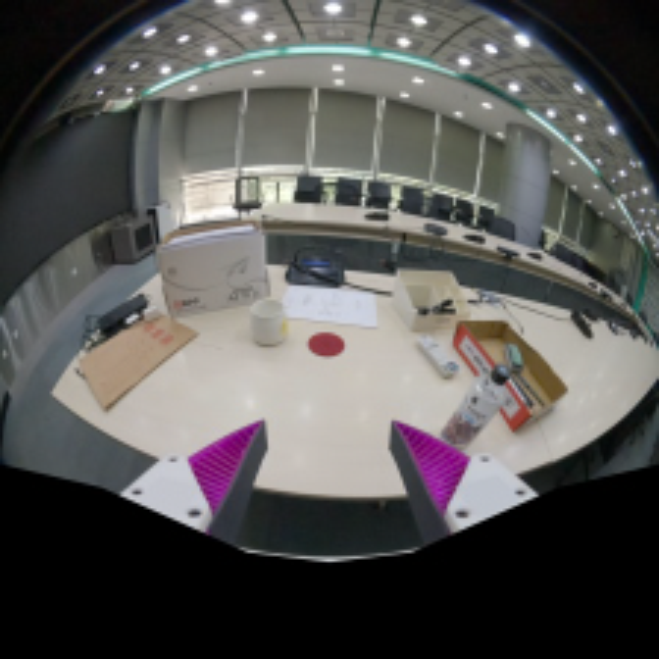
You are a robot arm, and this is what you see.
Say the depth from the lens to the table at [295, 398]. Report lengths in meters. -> 0.492
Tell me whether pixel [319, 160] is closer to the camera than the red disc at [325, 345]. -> no
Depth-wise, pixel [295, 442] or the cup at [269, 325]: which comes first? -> pixel [295, 442]
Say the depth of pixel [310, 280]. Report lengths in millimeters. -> 901
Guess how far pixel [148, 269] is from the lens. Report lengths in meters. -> 2.948
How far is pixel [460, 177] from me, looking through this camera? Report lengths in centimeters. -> 479.5
